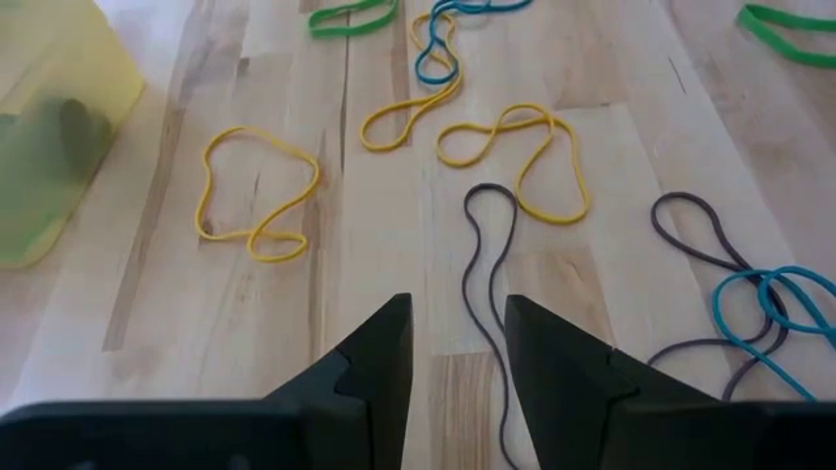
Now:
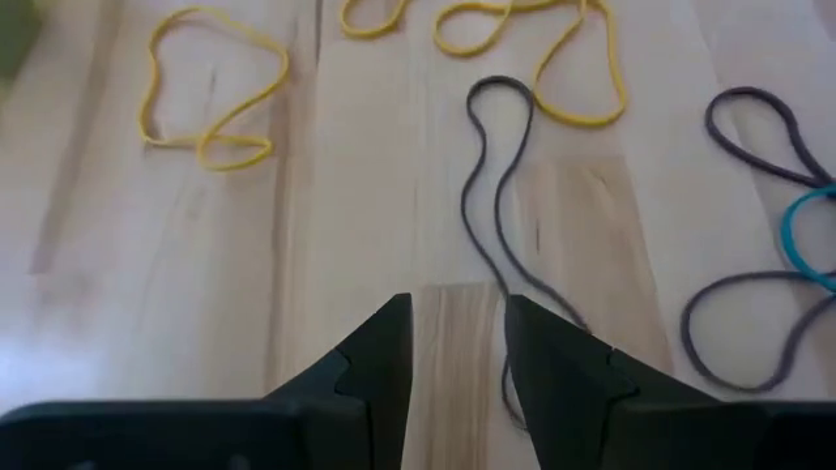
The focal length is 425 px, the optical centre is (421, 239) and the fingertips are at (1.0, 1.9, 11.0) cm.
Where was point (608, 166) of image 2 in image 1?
[577, 255]
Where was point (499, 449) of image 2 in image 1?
out of view
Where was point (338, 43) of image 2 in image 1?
[360, 156]
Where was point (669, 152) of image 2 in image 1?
[624, 243]
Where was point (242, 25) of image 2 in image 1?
[280, 140]
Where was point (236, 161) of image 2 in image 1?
[279, 254]
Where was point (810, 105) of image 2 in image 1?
[730, 206]
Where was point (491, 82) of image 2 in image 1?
[483, 188]
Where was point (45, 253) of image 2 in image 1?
[116, 333]
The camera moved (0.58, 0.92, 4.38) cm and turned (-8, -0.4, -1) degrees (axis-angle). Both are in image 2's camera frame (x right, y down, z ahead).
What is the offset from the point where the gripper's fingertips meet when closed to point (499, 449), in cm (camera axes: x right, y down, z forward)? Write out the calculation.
Same point in image 1: out of view, so can't triangulate
Depth by eye ≈ 13.9 cm
Right of the camera = (x − centre x) × depth / focal length = (499 − 421) × 13.9 / 425 = 2.6 cm
Down from the camera = (y − centre y) × depth / focal length = (449 − 239) × 13.9 / 425 = 6.9 cm
From the fingertips = (right, down, depth) − fingertips = (2.6, 6.9, 13.9) − (1.0, 1.9, 11.0) = (1.6, 5.0, 2.9) cm
Between the fingers? no
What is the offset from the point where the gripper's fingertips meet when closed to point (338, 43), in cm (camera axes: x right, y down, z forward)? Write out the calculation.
Same point in image 1: (360, 156)
Lens distortion: small
With the camera's turn undone = (360, 156) rotated by (8, 0.4, 1) degrees = (363, 91)
Disparity in y = 91 − 43 = 48 px
Pixels from centre = 91 − 239 = -148 px
Depth = (focal length × move down − pixels from centre × move ahead) / disparity = (425 × 0.92 − (-148) × 4.38) / 48 = (391 − (-648.24)) / 48 = 1039.24 / 48 = 21.7 cm
Right of the camera = (x − centre x) × depth / focal length = (338 − 421) × 21.7 / 425 = -4.2 cm
Down from the camera = (y − centre y) × depth / focal length = (43 − 239) × 21.7 / 425 = -10.0 cm
From the fingertips = (right, down, depth) − fingertips = (-4.2, -10.0, 21.7) − (1.0, 1.9, 11.0) = (-5.2, -11.9, 10.7) cm
Between the fingers? no
